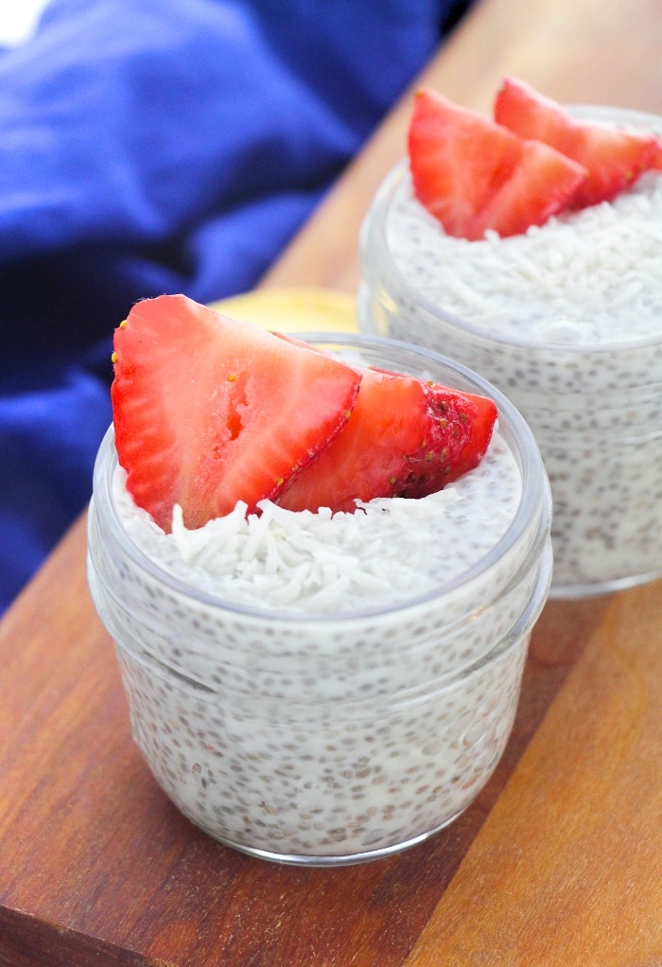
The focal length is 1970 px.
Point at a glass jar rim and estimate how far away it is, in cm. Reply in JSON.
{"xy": [465, 580], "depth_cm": 27.9}
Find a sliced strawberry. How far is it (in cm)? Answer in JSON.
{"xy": [217, 409], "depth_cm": 29.8}
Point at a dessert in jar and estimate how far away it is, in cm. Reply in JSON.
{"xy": [327, 636], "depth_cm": 27.3}
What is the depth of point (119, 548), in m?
0.29
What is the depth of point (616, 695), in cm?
34.2
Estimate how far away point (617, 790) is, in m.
0.33
